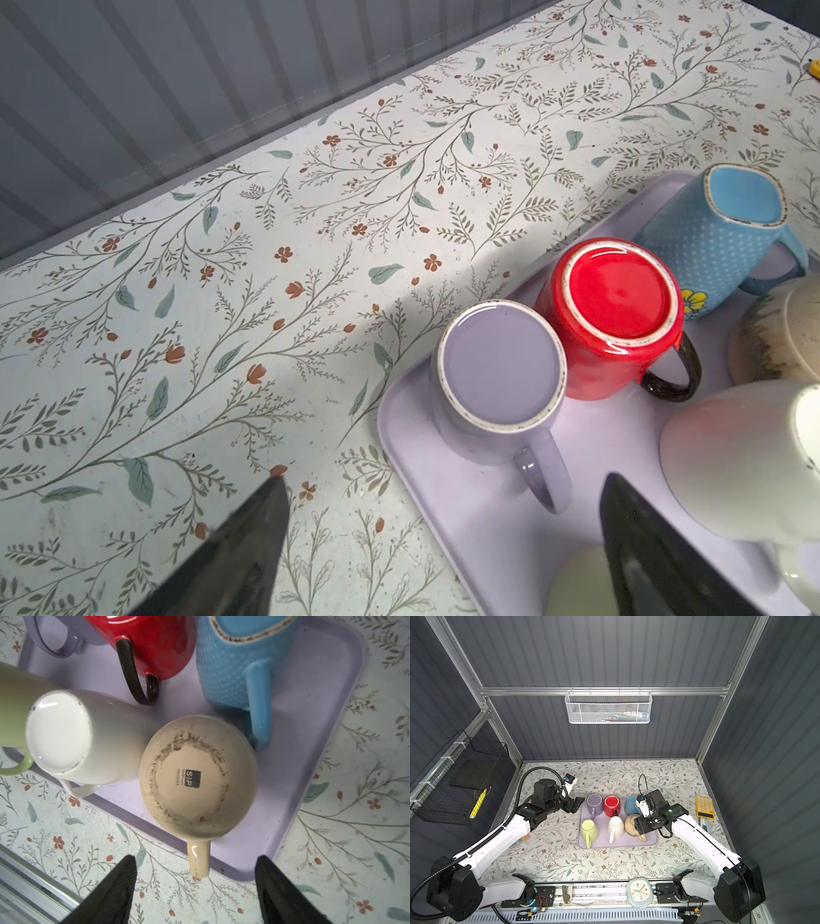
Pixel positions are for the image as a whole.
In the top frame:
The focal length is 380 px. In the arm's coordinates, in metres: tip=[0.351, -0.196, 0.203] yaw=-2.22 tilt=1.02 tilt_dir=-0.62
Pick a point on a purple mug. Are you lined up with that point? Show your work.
Purple mug: at (501, 374)
Where the gripper would land, going straight down: (455, 518)
Gap right in the picture ≈ 0.029 m
Gap up in the picture ≈ 0.063 m
Picture right, in the arm's axes = (cos(yaw), sin(yaw)) = (cos(-2.22), sin(-2.22)) = (-0.605, -0.797)
Picture up, in the arm's axes = (-sin(yaw), cos(yaw)) = (0.797, -0.605)
Move = gap right × picture right + gap up × picture up = 0.029 × (-0.605, -0.797) + 0.063 × (0.797, -0.605) = (0.033, -0.061) m
Goal = tip + move = (0.351, -0.196) + (0.033, -0.061) = (0.384, -0.257) m
Distance to move = √(0.033² + (-0.061)²) = 0.069 m
Lined up (within 0.02 m)? 0.069 ≥ 0.02, so no
